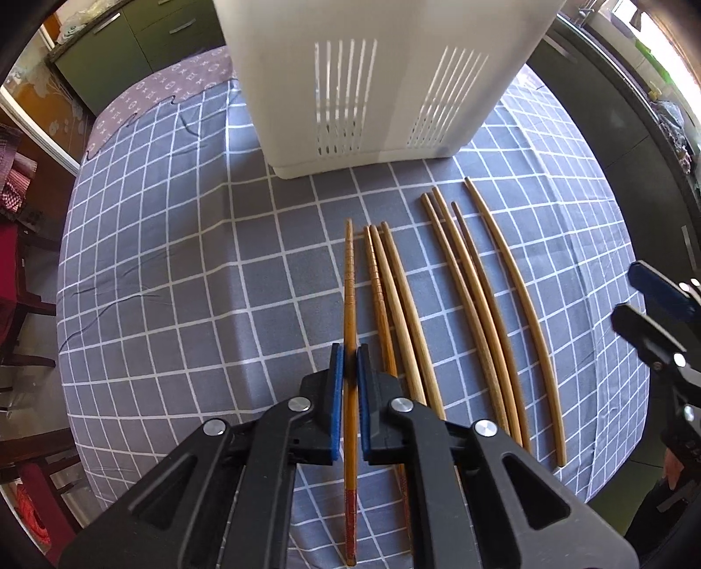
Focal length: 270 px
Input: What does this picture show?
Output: A robotic-style gripper is positioned around one of several thin wooden sticks on a checkered tablecloth, near a white slotted container.
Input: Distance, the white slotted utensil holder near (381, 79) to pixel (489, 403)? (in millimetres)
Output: about 184 millimeters
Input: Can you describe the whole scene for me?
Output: A black gripper with blue pads reaches over a table covered with a blue-gray checkered cloth, with a thin wooden stick between its jaws. More sticks lie on the cloth to the right, and a white slotted container stands at the far side. Around the table are green cabinets, a dark counter and some dark wooden chairs with red seats.
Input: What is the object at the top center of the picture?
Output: A white plastic container with slots
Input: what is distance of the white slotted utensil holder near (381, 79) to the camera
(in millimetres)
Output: about 90 millimeters
